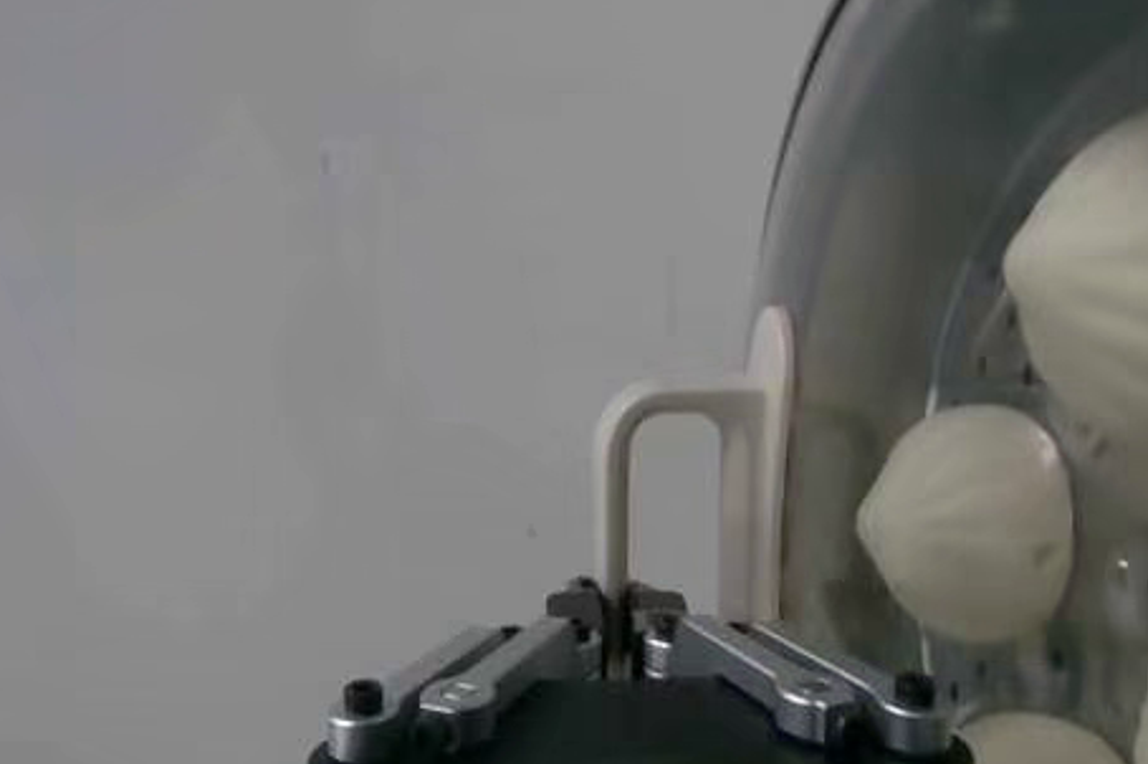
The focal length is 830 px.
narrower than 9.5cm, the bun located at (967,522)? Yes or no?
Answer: yes
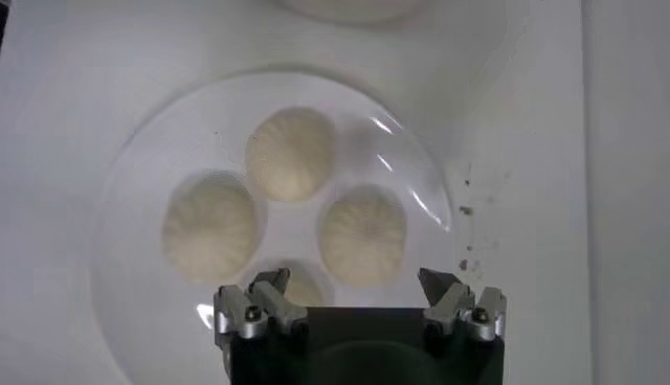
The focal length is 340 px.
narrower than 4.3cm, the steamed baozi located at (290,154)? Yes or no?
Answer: no
